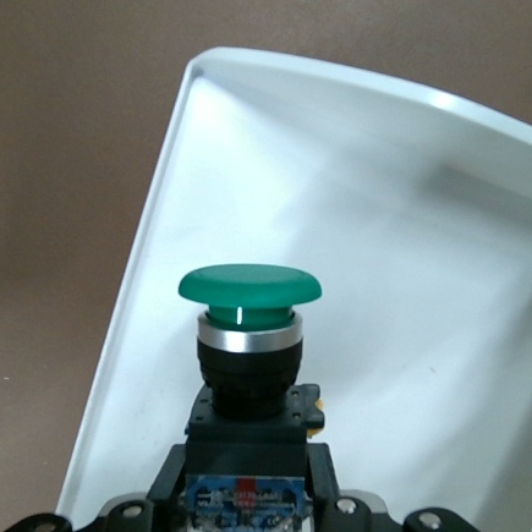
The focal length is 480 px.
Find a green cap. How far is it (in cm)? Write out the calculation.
Pixel: (246, 296)
Endpoints: (185, 297), (317, 297)
Apparent size = 317 − 185 = 132 px
Real size ≈ 3.8 cm
Distance = focal length × real size / apparent size = 480 × 3.8 / 132 = 13.8 cm
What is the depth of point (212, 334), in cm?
13.4
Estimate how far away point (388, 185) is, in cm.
17.2
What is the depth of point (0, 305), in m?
0.278
